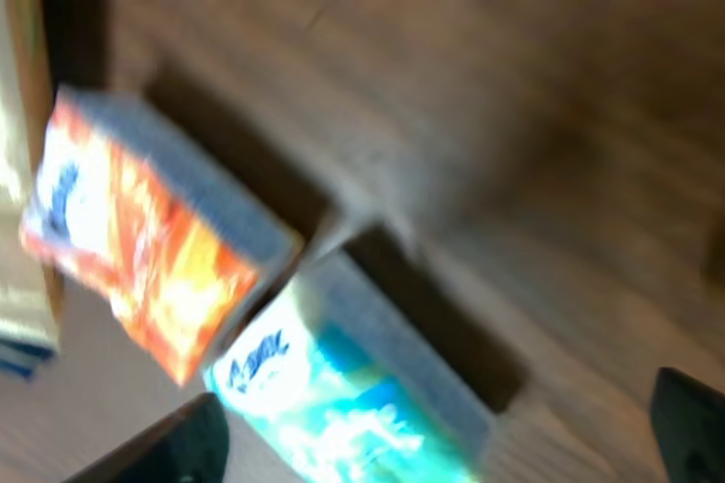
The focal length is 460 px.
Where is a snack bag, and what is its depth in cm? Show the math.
Pixel: (143, 219)
Edge pixels: (45, 140), (237, 309)
Size in the image = √((237 - 45)² + (309 - 140)²) = 256 px
Physical size ≈ 7.2 cm
Depth = focal length × physical size / size in the image = 460 × 7.2 / 256 = 12.9 cm
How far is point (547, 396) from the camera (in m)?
0.137
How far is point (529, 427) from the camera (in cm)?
14.3
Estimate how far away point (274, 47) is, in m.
0.127
